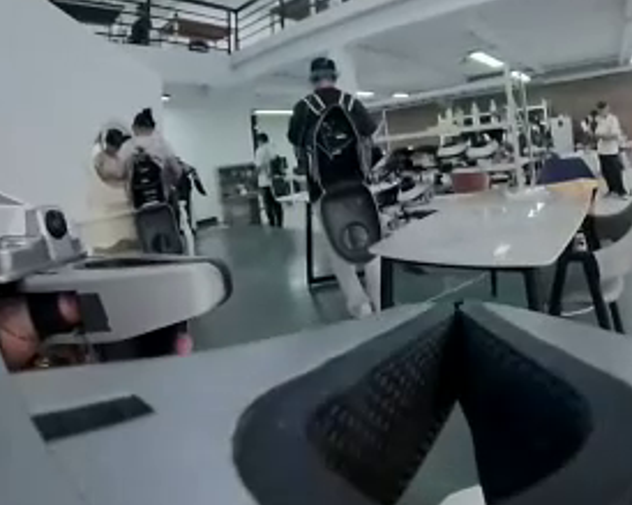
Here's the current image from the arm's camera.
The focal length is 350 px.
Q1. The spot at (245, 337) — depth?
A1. Roughly 2.469 meters from the viewpoint.

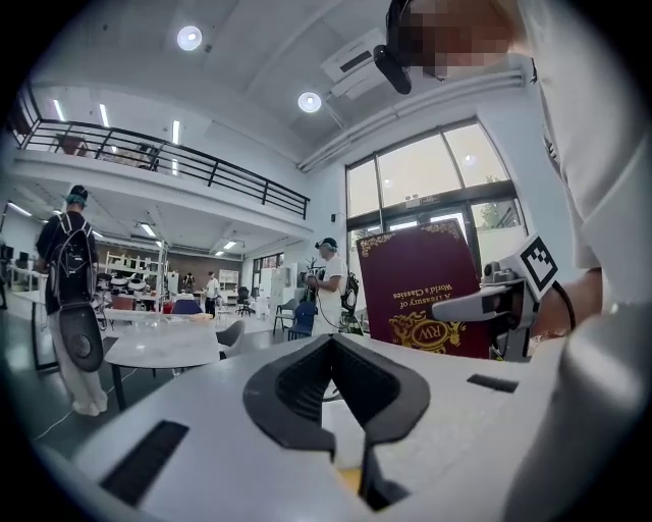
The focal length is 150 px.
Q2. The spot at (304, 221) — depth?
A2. Roughly 4.039 meters from the viewpoint.

